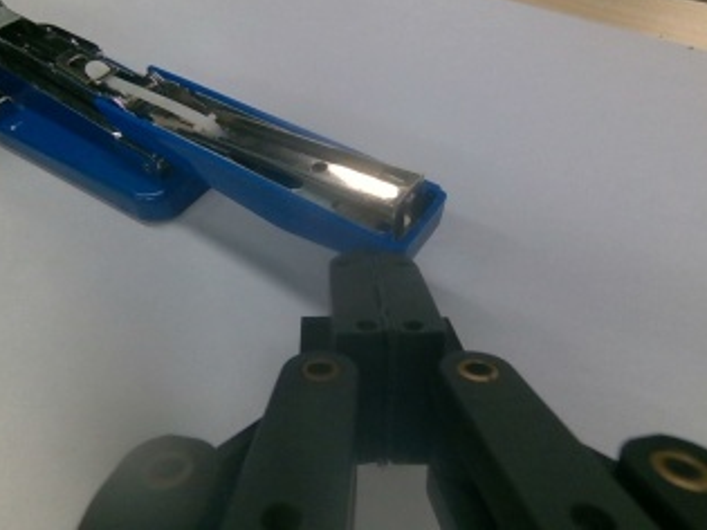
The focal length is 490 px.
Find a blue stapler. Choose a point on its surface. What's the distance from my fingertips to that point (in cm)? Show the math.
Where the fingertips would meet: pixel (363, 288), depth ≈ 11.2 cm
Blue stapler: pixel (144, 138), depth ≈ 15.6 cm
Forward = object depth - fingertip depth = 15.6 - 11.2 = 4.4 cm
Right of the fingertips ≈ -6.6 cm
Down from the fingertips ≈ -4.5 cm
Straight-line distance = √(forward² + right² + down²) = √(4.4² + (-6.6)² + (-4.5)²) = 9.1 cm
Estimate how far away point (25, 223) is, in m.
0.17
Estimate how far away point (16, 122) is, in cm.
18.5
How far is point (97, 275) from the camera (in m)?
0.15
